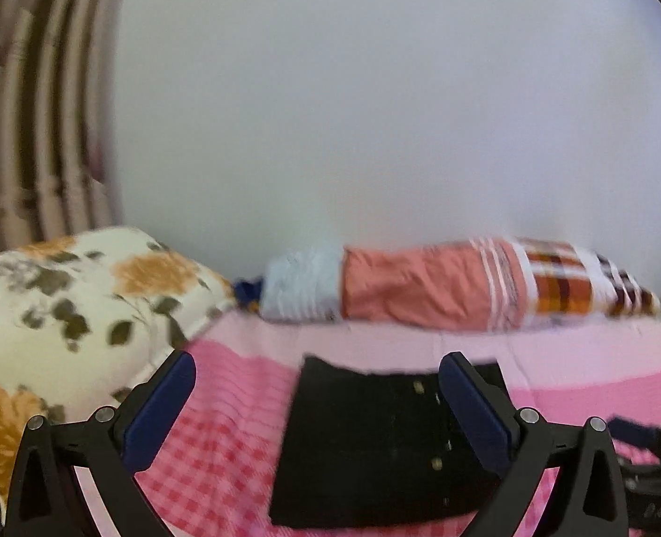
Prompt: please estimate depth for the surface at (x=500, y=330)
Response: 45.6 cm

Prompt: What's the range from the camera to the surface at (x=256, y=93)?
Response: 53.8 cm

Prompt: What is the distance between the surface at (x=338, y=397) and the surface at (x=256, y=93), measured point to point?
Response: 60.7 cm

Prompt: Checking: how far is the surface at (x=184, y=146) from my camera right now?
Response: 60.9 cm

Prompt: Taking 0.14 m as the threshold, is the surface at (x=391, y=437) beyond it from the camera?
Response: yes

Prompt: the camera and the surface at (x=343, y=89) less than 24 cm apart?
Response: no

